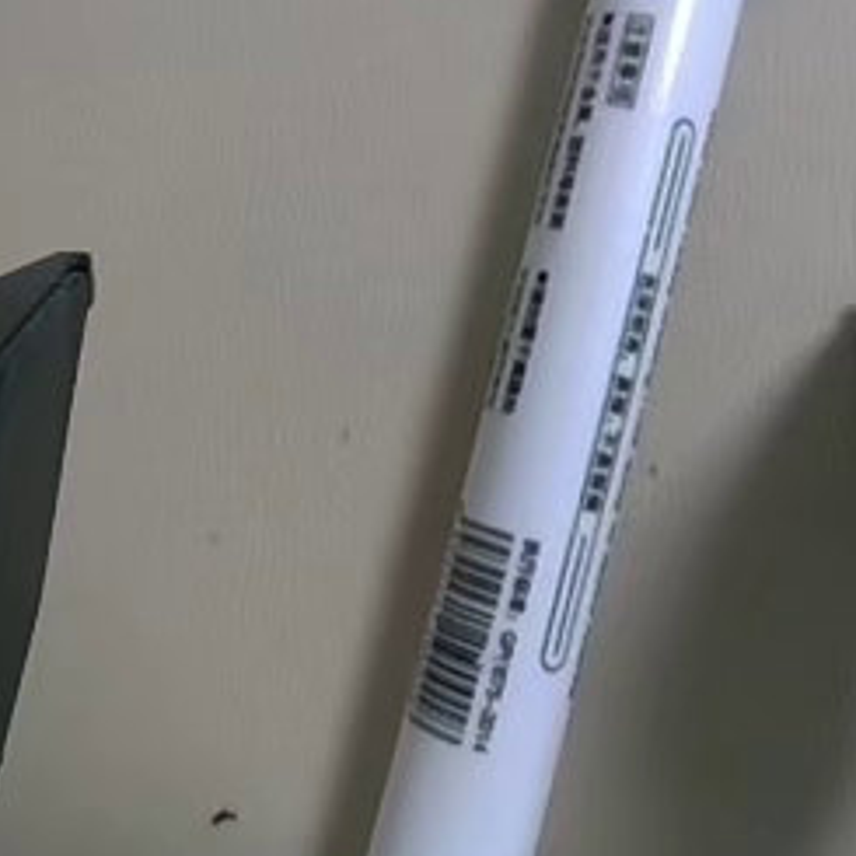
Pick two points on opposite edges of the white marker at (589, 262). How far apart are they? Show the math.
True size ≈ 1.4 cm
Edge pixels: (527, 246), (672, 284)
Size in the image = √((672 − 527)² + (284 − 246)²) = 150 px
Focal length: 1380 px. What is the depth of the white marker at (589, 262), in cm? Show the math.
Depth = focal length × true size / size in the image = 1380 × 1.4 / 150 = 12.9 cm
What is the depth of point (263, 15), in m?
0.146
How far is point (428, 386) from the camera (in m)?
0.139
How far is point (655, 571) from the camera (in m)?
0.133
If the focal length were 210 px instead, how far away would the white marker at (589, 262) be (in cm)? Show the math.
Depth = focal length × true size / size in the image = 210 × 1.4 / 150 = 2.0 cm
